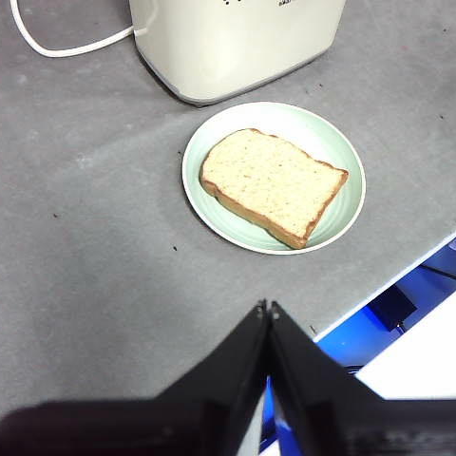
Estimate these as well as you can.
The breadth of the pale mint-green plate at (291, 123) is about 19.8 cm.
The span of the bread at (265, 180) from edge to edge is 14.0 cm.
The range from the camera to the pale mint-green plate at (291, 123) is 51.9 cm.
